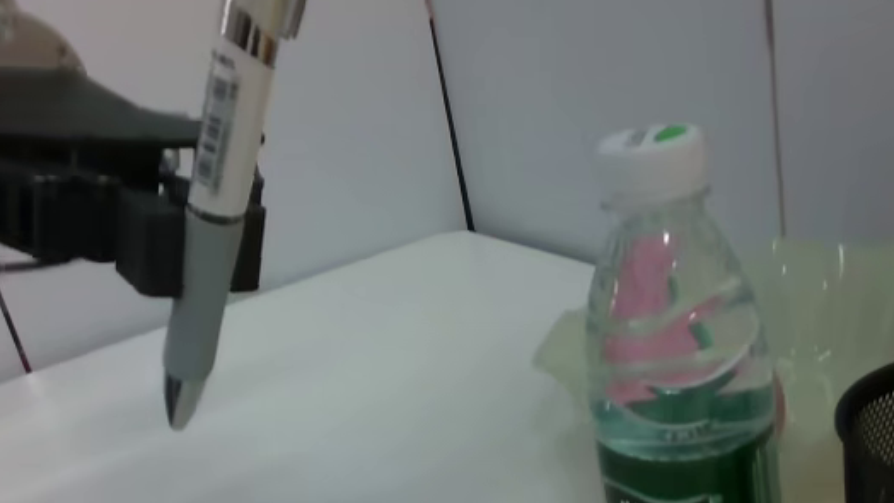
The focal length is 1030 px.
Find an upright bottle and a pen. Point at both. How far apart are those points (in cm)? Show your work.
Upright bottle: at (686, 420), depth: about 32.4 cm
Pen: at (219, 162), depth: about 30.4 cm
Gap across the image: about 16.1 cm
Depth gap = 32.4 - 30.4 = 2.0 cm
Distance = sqrt(gap across the image^2 + depth gap^2) = sqrt(16.1^2 + 2.0^2) = 16.2 cm
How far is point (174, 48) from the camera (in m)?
0.801
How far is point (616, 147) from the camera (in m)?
0.314
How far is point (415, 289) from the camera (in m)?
0.818
